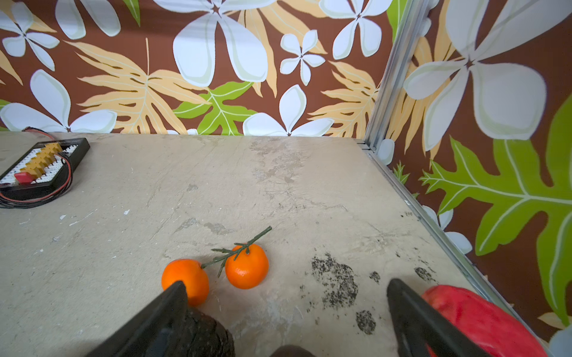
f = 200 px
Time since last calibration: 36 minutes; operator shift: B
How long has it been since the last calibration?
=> 36 minutes
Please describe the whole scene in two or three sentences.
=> Two round orange fruits with a green stem sit on a worn, pale surface in front of the dark gripper fingers. A red object is at the lower right, a dark bumpy object is at the lower left, and a black box with cables is farther back on the left. Behind it all are brown panels printed with white flowers and green and tan leaves.
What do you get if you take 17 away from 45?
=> 28
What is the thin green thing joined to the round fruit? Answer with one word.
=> Stem
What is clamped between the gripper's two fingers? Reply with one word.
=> Nothing
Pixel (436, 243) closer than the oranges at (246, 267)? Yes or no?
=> No
